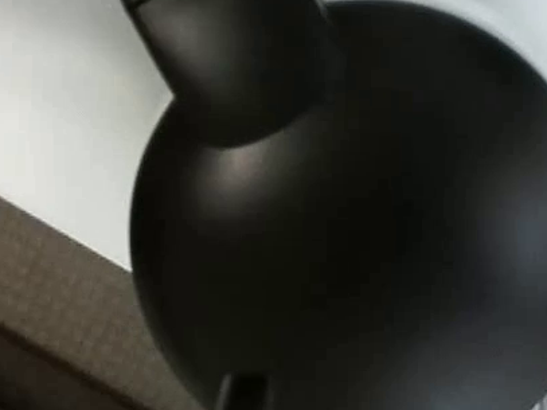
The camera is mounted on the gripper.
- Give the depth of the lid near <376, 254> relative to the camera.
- approximately 22.2 cm
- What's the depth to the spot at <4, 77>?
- approximately 44.3 cm
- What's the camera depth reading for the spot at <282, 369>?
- approximately 23.3 cm
